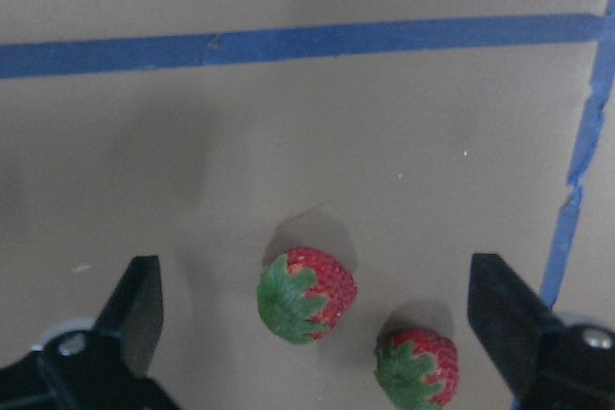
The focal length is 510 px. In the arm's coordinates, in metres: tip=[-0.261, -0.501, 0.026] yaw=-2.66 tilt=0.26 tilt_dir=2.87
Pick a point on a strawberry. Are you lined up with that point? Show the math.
Strawberry: pixel (305, 291)
Spot straight below the gripper: (294, 223)
Error right in the image ≈ -0.002 m
Error up in the image ≈ -0.010 m
Image right, in the arm's axes = (cos(yaw), sin(yaw)) = (cos(-2.66), sin(-2.66)) = (-0.886, -0.463)
Image up, in the arm's axes = (-sin(yaw), cos(yaw)) = (0.463, -0.886)
Move = error right × image right + error up × image up = -0.002 × (-0.886, -0.463) + (-0.010) × (0.463, -0.886) = (-0.003, 0.010) m
New position = tip + move = (-0.261, -0.501) + (-0.003, 0.010) = (-0.264, -0.491) m
Distance to move = √((-0.003)² + 0.010²) = 0.010 m
Lined up (within 0.02 m)? 0.010 < 0.02, so yes
